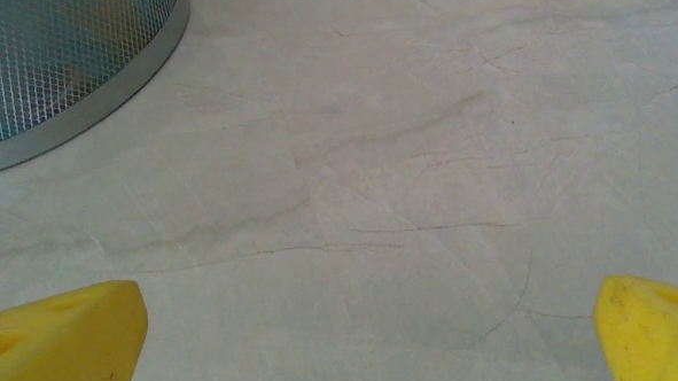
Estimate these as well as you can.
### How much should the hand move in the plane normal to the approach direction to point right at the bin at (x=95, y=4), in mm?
left: 134 mm / up: 32 mm

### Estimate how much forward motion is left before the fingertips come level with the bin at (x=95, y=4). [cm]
~15.8 cm

